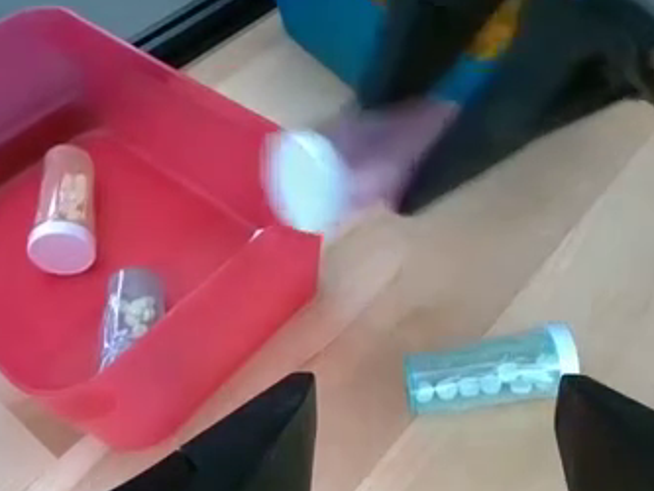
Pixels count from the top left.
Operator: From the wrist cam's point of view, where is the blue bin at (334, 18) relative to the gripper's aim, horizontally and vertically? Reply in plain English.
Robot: 3.3 centimeters to the left and 8.3 centimeters up in the gripper's frame.
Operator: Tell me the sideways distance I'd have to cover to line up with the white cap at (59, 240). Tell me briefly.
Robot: About 14.7 centimeters to the left, I think.
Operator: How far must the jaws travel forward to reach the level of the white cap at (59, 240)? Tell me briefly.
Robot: Approximately 16.8 centimeters.
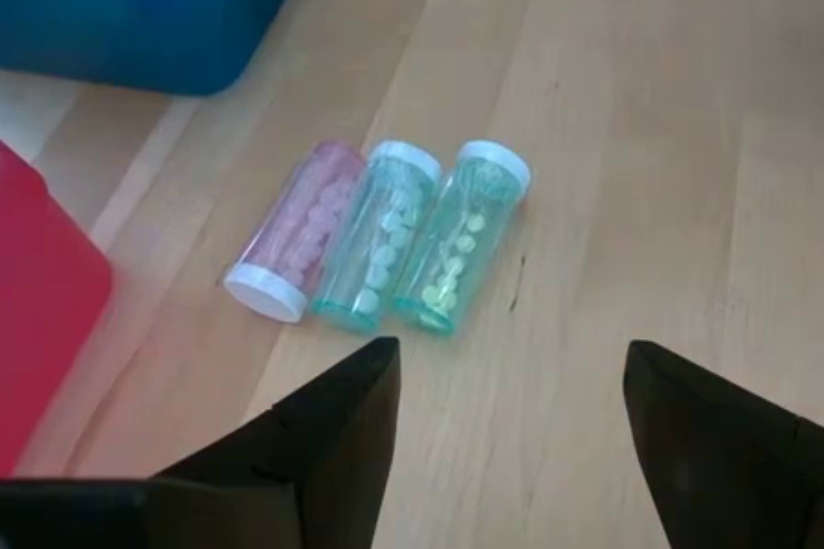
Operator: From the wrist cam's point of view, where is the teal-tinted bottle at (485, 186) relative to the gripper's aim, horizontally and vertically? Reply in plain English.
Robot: 0.2 centimeters to the left and 1.3 centimeters up in the gripper's frame.
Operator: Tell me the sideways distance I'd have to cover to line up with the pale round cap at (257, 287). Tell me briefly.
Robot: About 7.4 centimeters to the left, I think.
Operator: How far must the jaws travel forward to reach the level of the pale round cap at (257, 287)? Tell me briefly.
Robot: Approximately 7.8 centimeters.
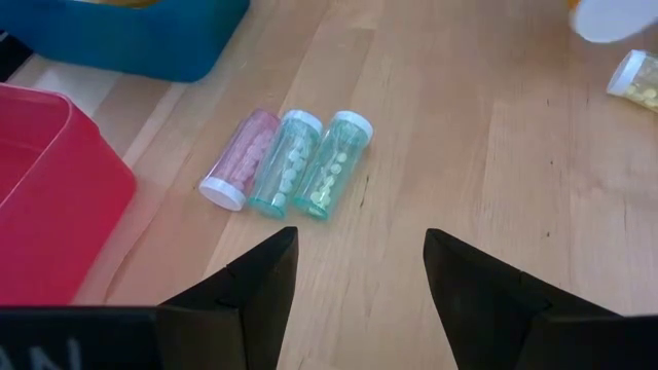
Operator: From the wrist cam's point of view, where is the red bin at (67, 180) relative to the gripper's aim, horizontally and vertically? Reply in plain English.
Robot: 14.3 centimeters to the left and 0.3 centimeters up in the gripper's frame.
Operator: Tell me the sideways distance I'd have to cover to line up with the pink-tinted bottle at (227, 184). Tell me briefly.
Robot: About 6.9 centimeters to the left, I think.
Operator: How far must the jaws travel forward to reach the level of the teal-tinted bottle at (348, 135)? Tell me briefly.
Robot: Approximately 10.1 centimeters.
